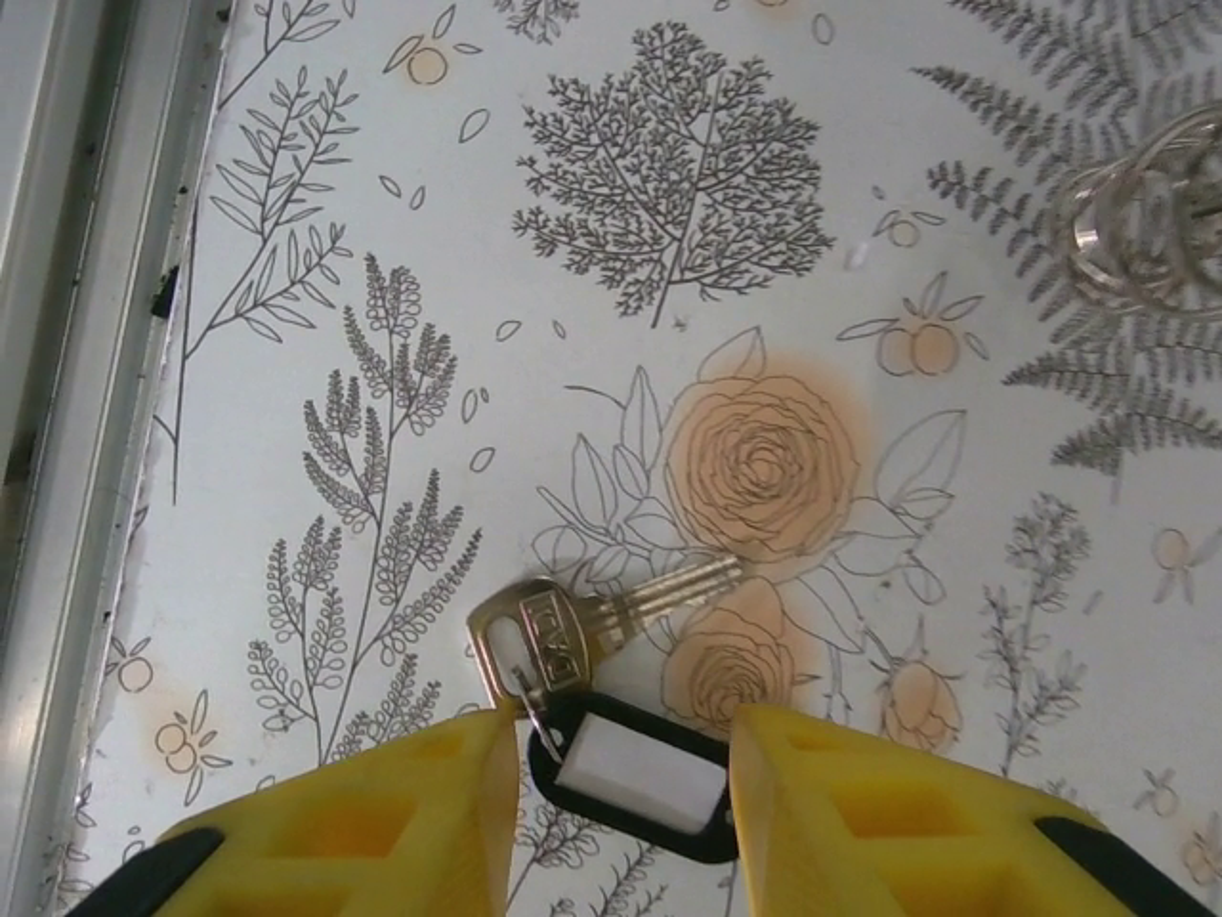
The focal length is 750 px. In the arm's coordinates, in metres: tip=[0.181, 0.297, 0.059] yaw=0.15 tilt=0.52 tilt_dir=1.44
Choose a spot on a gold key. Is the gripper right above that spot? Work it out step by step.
Gold key: at (554, 621)
Going straight down, the gripper lands at: (585, 667)
Error right in the picture ≈ -0.005 m
Error up in the picture ≈ 0.008 m
Picture right, in the arm's axes = (cos(yaw), sin(yaw)) = (cos(0.15), sin(0.15)) = (0.989, 0.149)
Picture up, in the arm's axes = (-sin(yaw), cos(yaw)) = (-0.149, 0.989)
Move = error right × picture right + error up × picture up = -0.005 × (0.989, 0.149) + 0.008 × (-0.149, 0.989) = (-0.006, 0.007) m
New position = tip + move = (0.181, 0.297) + (-0.006, 0.007) = (0.175, 0.304) m
Length of the move = √((-0.006)² + 0.007²) = 0.009 m
Lined up (within 0.02 m)? 0.009 < 0.02, so yes
